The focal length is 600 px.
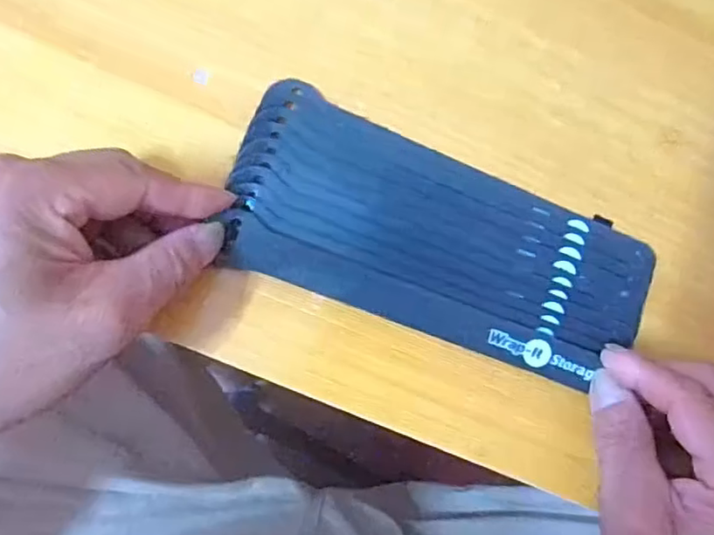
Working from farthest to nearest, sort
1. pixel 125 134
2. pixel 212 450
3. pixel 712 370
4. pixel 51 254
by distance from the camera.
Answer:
1. pixel 212 450
2. pixel 125 134
3. pixel 712 370
4. pixel 51 254

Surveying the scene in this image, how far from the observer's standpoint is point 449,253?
0.905 ft

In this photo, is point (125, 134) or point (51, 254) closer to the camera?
point (51, 254)

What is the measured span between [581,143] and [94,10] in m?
0.23

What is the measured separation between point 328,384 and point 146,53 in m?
0.17

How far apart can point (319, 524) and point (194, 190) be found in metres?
0.25

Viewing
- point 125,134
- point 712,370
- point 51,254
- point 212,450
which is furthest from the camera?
point 212,450

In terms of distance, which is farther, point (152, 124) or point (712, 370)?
point (152, 124)

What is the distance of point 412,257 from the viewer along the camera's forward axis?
0.28m

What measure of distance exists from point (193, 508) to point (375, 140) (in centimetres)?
24.4

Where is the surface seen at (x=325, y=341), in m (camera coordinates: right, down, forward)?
(-0.013, 0.033, 0.278)

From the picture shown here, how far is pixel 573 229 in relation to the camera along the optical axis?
11.07 inches

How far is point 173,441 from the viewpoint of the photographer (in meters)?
0.38

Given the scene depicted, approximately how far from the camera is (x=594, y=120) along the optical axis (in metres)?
0.28

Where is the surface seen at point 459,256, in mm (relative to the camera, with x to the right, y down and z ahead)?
(48, -5, 276)

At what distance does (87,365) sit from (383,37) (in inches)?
7.34

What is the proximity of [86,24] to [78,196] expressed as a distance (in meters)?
0.11

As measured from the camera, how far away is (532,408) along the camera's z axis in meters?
0.27

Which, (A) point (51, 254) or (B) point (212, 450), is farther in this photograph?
(B) point (212, 450)

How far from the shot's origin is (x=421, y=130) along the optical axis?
0.28m

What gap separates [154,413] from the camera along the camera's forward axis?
0.38m

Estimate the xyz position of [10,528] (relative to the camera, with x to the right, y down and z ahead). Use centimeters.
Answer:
(-17.0, 13.0, 33.3)

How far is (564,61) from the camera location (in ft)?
0.93
